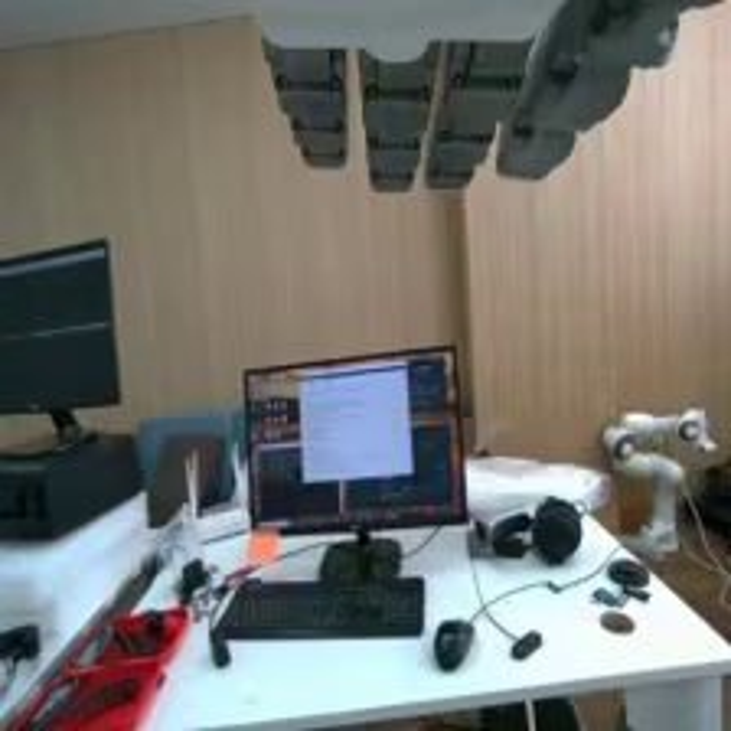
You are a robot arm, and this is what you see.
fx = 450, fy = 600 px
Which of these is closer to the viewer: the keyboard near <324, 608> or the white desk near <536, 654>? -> white desk
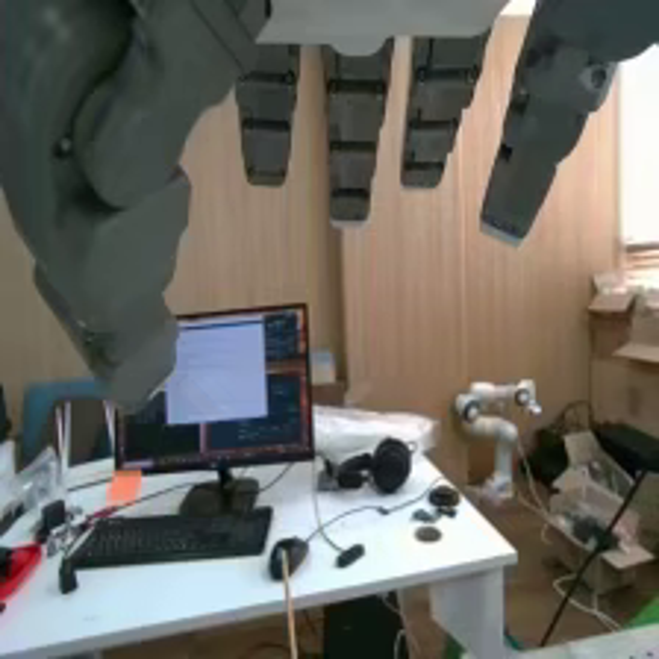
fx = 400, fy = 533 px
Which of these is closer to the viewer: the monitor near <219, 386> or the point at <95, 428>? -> monitor near <219, 386>
